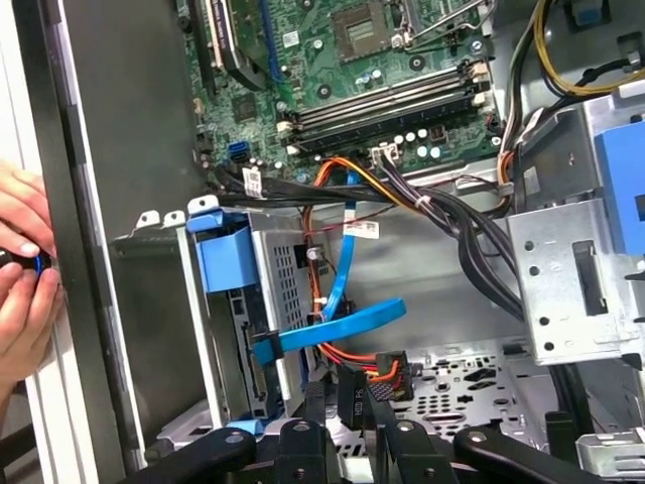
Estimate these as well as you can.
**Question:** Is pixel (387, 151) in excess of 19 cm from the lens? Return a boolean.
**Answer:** true

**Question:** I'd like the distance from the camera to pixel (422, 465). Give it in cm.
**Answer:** 9.1 cm

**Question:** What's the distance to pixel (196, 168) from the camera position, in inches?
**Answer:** 13.5 in

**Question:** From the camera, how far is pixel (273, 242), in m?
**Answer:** 0.227 m

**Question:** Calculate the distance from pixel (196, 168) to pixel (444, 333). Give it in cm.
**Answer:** 25.0 cm

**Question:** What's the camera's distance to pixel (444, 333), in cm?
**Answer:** 32.5 cm

